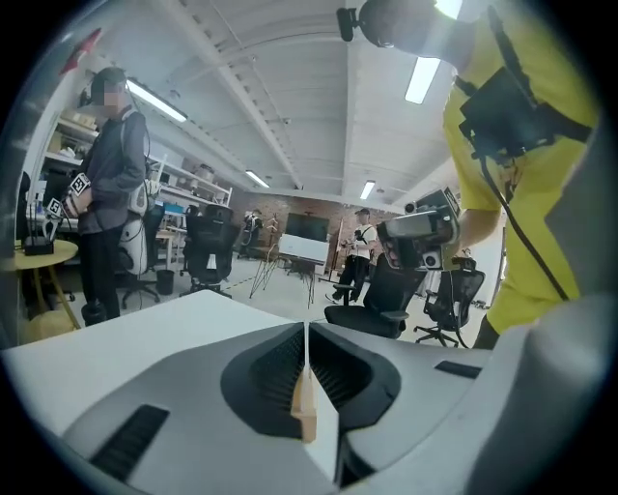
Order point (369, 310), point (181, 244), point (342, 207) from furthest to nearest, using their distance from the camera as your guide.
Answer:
point (342, 207)
point (181, 244)
point (369, 310)

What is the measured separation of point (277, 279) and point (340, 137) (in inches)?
123.93

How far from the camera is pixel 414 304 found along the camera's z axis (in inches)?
110.58

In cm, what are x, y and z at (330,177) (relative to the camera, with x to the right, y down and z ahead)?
(58.4, -197.0, 387.9)

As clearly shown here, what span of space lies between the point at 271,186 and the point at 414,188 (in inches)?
174.46

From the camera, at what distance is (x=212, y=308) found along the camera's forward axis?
0.317 metres

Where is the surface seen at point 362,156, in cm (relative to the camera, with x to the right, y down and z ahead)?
(109.6, -190.2, 267.4)

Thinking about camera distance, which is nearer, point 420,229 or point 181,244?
point 420,229

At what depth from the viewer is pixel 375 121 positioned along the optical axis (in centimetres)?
169.8

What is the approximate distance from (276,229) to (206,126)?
140.04 inches

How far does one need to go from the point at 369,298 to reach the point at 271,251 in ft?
4.238

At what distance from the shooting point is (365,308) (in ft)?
4.110

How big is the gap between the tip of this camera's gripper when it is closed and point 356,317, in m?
1.142

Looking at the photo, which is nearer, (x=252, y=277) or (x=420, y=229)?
(x=420, y=229)

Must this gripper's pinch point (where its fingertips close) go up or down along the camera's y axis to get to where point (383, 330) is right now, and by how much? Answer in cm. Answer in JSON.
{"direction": "down", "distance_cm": 53.8}

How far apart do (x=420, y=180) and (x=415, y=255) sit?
361.9 cm

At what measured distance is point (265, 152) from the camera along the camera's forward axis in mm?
3164

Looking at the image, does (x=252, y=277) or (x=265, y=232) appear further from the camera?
(x=265, y=232)

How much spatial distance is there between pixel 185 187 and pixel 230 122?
1.863m

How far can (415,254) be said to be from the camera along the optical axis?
21.3cm

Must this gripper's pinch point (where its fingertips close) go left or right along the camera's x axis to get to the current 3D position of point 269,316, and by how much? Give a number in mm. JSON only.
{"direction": "left", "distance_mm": 111}

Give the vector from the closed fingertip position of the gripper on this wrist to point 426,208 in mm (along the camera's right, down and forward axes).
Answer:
(193, -121, 100)

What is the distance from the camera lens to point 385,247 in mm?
219

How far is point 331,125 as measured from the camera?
6.611 feet

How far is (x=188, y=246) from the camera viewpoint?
4.446 feet

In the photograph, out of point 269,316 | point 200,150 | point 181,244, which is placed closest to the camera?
point 269,316

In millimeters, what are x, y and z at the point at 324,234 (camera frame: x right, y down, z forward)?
(440, -377, 4283)
